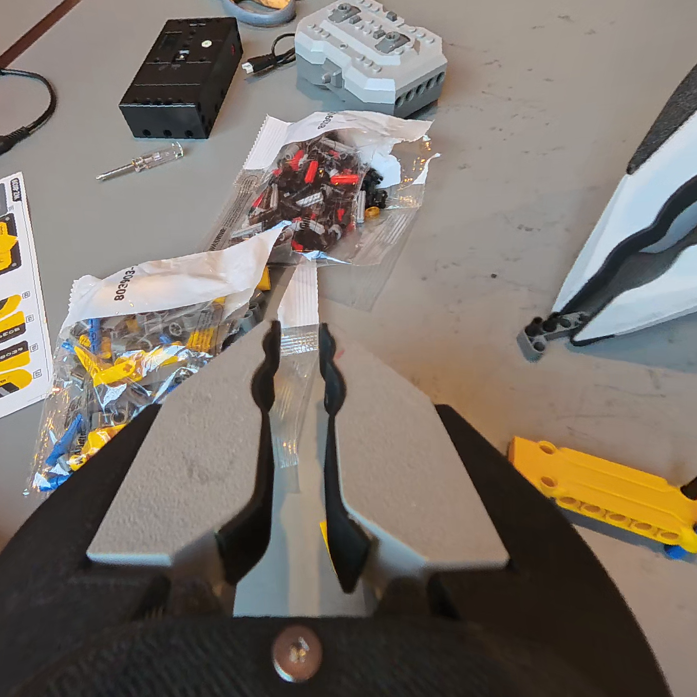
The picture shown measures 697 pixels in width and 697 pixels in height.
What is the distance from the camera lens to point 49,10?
1.255 feet

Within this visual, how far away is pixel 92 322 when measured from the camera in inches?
7.24

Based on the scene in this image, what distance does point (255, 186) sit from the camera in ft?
0.839

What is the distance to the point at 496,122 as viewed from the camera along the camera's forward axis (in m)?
0.281

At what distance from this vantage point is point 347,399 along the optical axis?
9.6cm

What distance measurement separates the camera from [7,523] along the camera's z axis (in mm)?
166

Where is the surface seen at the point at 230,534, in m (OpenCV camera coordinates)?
(-0.020, 0.031, 0.065)

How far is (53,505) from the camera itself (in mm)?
65

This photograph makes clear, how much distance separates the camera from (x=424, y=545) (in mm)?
67

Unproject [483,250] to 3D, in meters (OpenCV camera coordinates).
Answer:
(0.070, -0.052, 0.233)

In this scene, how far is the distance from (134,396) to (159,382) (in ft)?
0.042

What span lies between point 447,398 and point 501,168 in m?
0.152

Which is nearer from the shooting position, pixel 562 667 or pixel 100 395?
pixel 562 667

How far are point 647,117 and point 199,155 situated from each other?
27.9 centimetres

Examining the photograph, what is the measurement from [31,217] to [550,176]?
0.325 m
